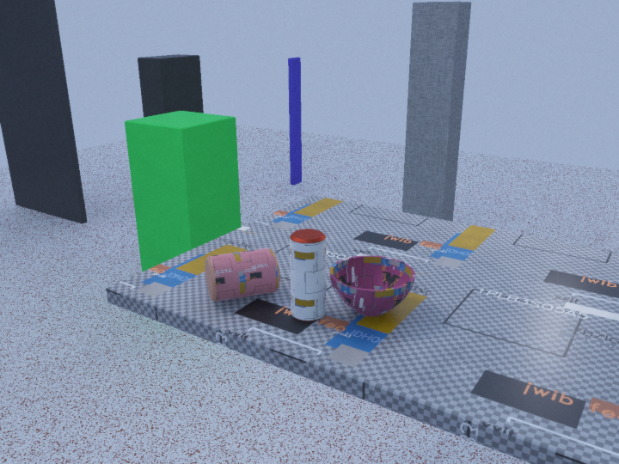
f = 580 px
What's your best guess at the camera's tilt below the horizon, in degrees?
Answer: approx. 21 degrees
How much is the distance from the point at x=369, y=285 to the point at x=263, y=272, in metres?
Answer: approx. 0.174m
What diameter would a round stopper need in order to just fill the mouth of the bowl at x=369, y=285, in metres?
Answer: approx. 0.122m
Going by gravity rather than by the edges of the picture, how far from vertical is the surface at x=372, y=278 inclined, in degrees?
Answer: approx. 35 degrees
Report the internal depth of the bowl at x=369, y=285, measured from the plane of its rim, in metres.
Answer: approx. 0.060m
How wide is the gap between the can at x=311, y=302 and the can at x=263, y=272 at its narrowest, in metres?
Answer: approx. 0.045m
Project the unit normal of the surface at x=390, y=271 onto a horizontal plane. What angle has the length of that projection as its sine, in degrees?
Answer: approx. 68 degrees
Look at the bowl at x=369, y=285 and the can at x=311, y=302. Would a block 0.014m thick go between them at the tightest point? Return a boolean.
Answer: false
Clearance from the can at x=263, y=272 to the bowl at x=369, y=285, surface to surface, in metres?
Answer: approx. 0.086m
